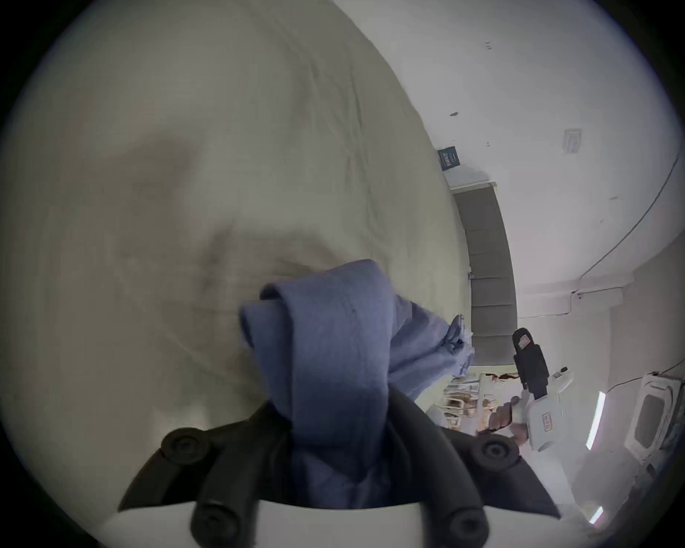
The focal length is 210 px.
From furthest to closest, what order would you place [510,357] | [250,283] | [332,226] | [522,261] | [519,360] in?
[522,261] > [510,357] > [519,360] > [332,226] > [250,283]

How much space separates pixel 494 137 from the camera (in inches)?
31.58

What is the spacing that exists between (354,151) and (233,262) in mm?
163

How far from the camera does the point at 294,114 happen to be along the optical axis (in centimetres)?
12.0

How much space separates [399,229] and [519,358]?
0.921 feet

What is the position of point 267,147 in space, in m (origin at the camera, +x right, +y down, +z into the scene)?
(-0.044, -0.074, 0.103)

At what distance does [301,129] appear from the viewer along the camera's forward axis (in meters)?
0.13

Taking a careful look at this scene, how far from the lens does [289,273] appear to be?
0.373 ft

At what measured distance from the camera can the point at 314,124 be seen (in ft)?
0.45

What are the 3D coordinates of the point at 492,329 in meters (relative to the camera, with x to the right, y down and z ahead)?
(0.800, 0.292, 0.902)

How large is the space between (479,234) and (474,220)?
103 millimetres

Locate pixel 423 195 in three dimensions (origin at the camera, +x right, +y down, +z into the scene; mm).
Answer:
(178, -172, 417)

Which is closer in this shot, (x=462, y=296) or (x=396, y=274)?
(x=396, y=274)

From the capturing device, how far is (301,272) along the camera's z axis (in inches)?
4.76

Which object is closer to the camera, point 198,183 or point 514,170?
point 198,183

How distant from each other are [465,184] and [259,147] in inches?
61.19

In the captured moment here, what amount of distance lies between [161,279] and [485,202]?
150.4cm

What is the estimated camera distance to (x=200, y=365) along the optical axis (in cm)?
6.9

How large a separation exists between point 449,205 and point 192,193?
98.7 cm

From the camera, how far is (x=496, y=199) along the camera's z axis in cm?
105.6

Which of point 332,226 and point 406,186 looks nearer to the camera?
point 332,226

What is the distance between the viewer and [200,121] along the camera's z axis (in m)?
0.07

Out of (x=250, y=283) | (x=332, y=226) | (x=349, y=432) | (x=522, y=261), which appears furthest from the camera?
(x=522, y=261)
